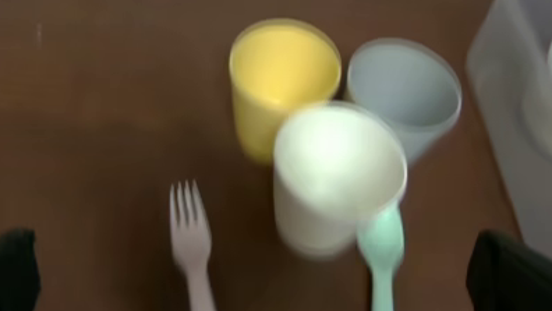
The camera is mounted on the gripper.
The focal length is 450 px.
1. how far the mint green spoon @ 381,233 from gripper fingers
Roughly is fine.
10 inches.
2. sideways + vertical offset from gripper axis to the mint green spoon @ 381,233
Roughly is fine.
Right 4 inches and down 6 inches.
